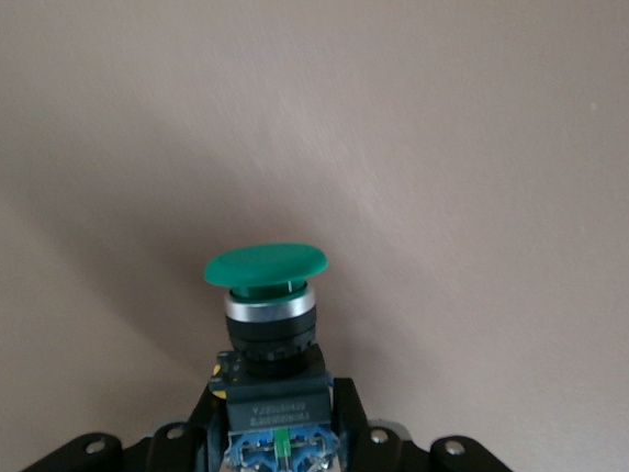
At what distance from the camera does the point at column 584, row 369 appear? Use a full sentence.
The camera is separated from the point at column 584, row 369 by 19.4 centimetres.
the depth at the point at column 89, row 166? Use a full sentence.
The depth of the point at column 89, row 166 is 16.7 centimetres.
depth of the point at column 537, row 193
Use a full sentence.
The depth of the point at column 537, row 193 is 18.4 centimetres.
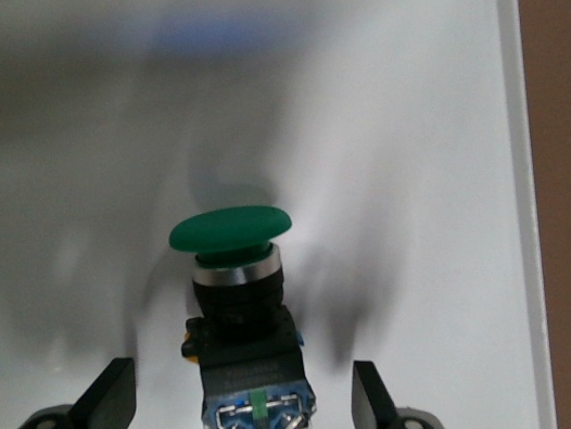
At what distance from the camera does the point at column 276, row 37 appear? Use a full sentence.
The camera is separated from the point at column 276, row 37 by 15.5 centimetres.
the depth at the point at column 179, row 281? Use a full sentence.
The depth of the point at column 179, row 281 is 16.1 centimetres.
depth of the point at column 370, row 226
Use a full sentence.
The depth of the point at column 370, row 226 is 16.8 centimetres.
